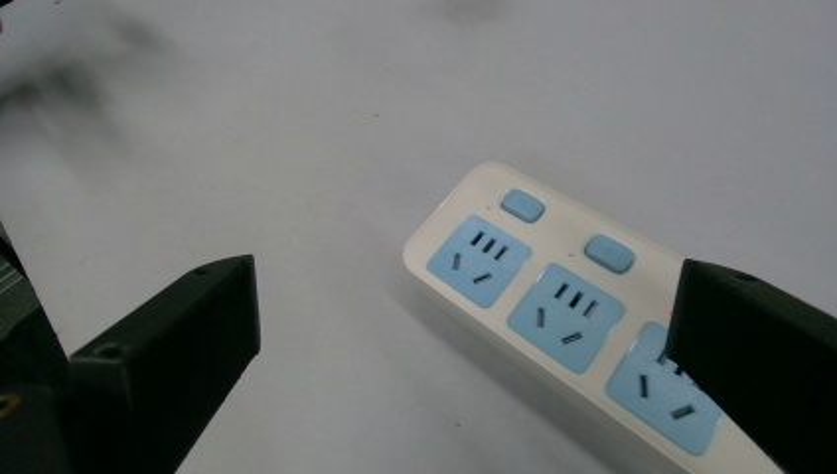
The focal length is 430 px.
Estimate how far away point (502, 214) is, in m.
0.193
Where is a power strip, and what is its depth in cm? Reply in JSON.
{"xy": [545, 275], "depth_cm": 17.6}
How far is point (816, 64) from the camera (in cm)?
23.2
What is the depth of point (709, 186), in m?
0.212
